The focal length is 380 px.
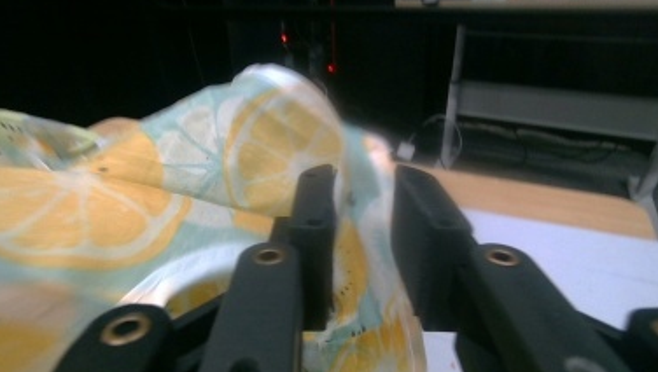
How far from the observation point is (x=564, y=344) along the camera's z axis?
0.163 ft

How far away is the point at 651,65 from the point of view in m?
1.283

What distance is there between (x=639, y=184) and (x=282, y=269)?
177.8cm

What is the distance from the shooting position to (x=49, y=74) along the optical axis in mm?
1175

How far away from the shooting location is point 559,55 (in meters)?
1.397

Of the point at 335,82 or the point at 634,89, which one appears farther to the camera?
the point at 335,82

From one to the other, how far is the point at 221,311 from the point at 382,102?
73.56 inches

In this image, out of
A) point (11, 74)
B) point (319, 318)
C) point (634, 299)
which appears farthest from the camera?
point (11, 74)

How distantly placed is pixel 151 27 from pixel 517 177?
1.531 m

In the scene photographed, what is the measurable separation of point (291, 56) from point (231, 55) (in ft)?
1.606

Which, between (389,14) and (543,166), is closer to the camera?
(389,14)

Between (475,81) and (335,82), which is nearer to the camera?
(475,81)

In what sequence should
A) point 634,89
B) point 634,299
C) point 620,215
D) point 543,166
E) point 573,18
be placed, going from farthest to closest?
point 543,166, point 634,89, point 573,18, point 620,215, point 634,299

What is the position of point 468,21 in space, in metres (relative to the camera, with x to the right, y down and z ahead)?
(0.366, -0.433, 0.993)

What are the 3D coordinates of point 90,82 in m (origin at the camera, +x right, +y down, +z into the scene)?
(-0.810, -0.351, 1.291)

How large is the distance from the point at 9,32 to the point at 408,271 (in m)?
1.407

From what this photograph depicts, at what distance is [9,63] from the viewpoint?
42.33 inches

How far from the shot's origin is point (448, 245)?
7.6cm

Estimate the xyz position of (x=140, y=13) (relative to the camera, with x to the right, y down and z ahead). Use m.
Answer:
(-0.656, -0.604, 1.325)

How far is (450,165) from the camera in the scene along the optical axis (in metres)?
1.679

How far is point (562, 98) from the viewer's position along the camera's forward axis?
1440mm

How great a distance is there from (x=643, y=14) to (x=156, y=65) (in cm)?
146.9

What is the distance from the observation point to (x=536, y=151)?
172.3 cm
